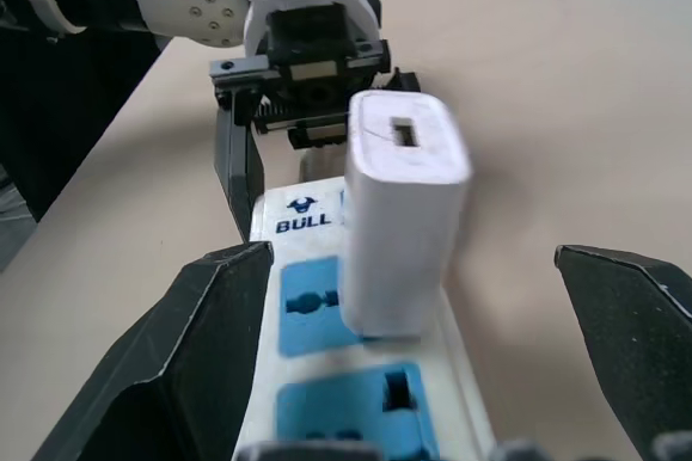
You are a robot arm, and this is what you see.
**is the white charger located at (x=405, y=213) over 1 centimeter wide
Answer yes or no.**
yes

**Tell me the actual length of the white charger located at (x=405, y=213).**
roughly 6.3 centimeters

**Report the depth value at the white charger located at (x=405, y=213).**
roughly 8.8 centimeters

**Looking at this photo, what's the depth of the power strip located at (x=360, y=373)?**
roughly 11.3 centimeters

